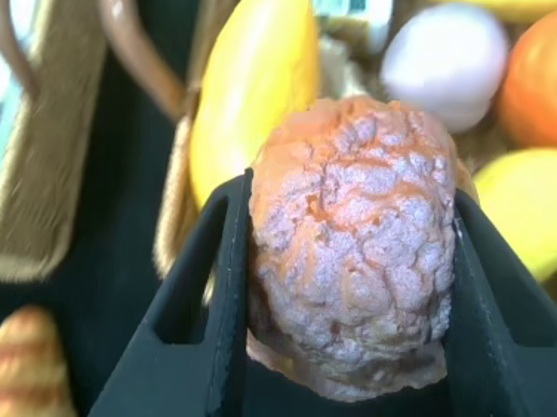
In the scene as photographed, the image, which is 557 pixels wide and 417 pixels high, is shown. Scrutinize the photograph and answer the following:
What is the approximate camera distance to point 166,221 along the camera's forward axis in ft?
0.752

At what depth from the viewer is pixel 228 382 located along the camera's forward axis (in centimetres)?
8.0

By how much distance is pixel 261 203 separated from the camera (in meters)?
0.107

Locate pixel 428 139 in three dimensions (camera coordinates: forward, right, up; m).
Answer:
(0.108, 0.034, 0.016)

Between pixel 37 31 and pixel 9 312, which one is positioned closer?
pixel 37 31

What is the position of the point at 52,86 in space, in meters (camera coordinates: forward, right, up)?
(0.283, -0.130, 0.070)

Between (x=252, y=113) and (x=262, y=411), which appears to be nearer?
(x=252, y=113)

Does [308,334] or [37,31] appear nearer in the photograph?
[308,334]

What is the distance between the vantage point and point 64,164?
30.0 centimetres

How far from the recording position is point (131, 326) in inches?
11.28

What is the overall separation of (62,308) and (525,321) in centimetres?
27.5

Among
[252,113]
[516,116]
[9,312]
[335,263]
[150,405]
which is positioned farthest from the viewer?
[9,312]

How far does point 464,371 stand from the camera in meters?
0.090

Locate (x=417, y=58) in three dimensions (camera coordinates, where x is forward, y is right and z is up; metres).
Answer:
(0.244, 0.071, 0.077)

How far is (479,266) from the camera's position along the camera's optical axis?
0.090 metres

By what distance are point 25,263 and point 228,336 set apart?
238mm

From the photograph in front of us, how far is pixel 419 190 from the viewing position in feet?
0.326

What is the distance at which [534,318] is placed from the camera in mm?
84

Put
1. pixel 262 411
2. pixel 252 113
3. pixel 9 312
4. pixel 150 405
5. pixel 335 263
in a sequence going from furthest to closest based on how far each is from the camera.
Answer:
pixel 9 312
pixel 262 411
pixel 252 113
pixel 335 263
pixel 150 405

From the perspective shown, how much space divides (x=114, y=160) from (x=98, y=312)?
9.6cm

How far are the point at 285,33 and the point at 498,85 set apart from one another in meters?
0.118

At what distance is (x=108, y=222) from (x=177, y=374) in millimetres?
246
